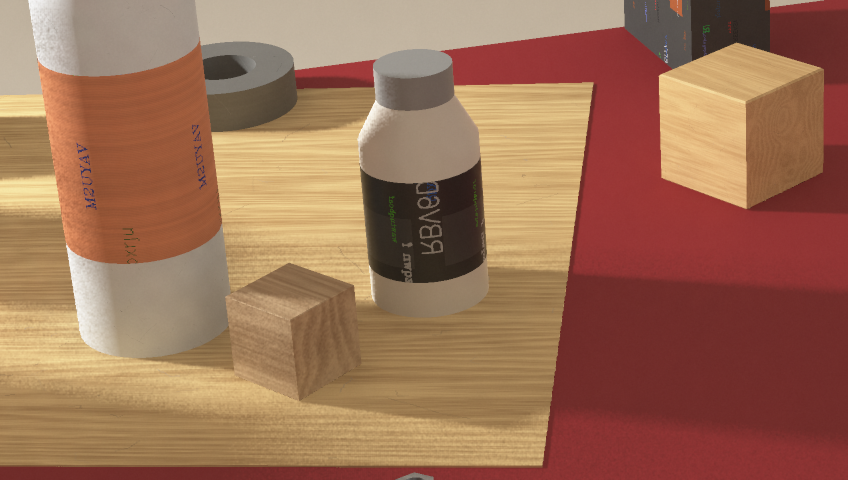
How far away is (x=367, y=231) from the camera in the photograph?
86.7 cm

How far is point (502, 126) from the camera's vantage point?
1.030 meters

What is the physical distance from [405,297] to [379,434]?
0.291 ft

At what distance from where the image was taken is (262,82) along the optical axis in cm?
104.9

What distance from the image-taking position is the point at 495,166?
3.248ft

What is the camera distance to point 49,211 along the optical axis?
0.980m

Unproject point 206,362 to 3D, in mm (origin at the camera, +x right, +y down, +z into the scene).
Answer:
(-82, 46, 846)

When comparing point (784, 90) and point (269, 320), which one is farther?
point (784, 90)

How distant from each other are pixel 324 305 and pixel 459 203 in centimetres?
7.3

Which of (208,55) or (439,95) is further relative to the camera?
(208,55)

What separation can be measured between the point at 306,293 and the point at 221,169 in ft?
0.668

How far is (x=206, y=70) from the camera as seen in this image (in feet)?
3.559

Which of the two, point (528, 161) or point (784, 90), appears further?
point (528, 161)

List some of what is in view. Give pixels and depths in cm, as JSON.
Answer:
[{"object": "block", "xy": [741, 124], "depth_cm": 91.8}]

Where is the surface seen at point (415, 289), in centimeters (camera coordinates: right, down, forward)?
(-0.3, 1.9, 86.1)

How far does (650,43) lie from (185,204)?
344 millimetres

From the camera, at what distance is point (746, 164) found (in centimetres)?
92.4

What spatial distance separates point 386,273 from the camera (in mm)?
864
